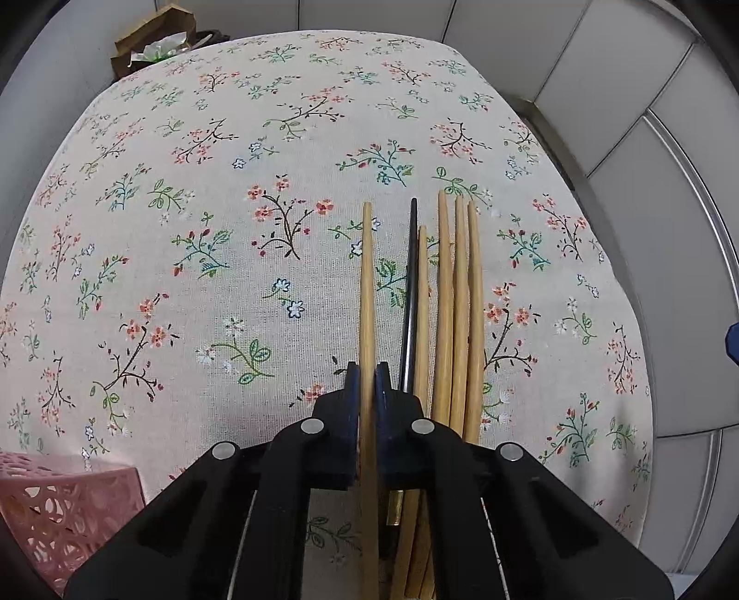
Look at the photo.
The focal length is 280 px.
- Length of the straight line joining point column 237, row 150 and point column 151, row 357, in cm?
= 14.6
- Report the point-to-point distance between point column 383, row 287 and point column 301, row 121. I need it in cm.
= 14.6
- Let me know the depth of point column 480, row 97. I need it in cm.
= 22.7
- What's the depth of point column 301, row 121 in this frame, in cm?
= 18.0
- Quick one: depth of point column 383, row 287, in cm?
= 14.5
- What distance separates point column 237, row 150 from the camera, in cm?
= 16.4
